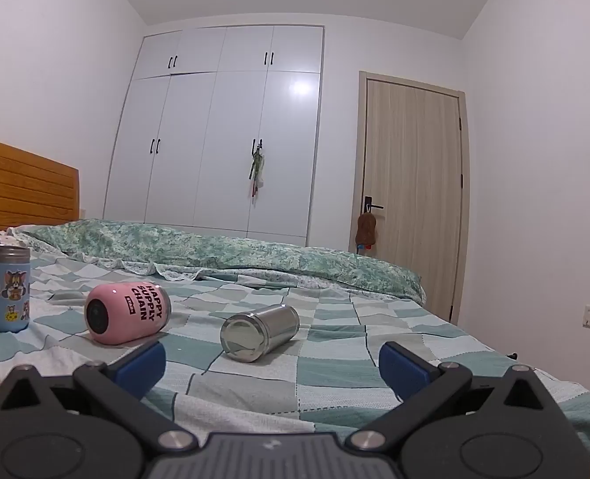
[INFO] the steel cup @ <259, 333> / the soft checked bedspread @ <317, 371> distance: 0.08 meters
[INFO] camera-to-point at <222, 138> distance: 2.49 meters
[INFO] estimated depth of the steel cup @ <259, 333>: 0.39 meters
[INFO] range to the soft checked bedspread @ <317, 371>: 0.37 meters
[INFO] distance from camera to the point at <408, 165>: 2.42 meters
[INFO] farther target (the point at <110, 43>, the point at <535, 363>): the point at <110, 43>
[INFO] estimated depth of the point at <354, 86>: 2.48 meters
